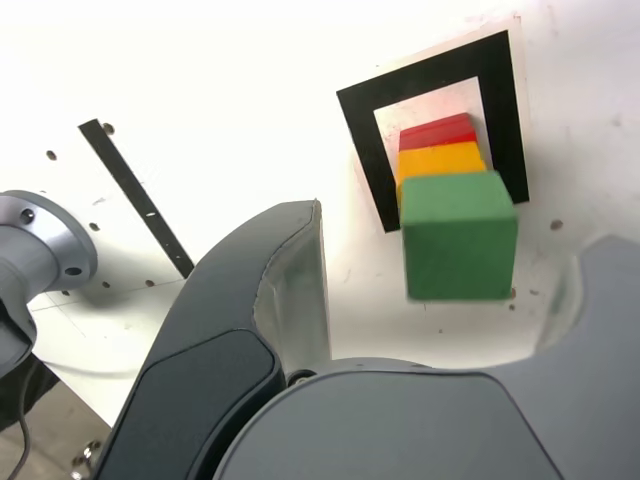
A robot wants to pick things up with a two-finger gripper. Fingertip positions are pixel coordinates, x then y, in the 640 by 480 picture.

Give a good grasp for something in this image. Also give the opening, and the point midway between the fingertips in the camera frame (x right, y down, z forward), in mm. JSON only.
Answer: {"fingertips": [[379, 226], [529, 215]], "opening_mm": 63, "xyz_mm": [59, -8, 170]}

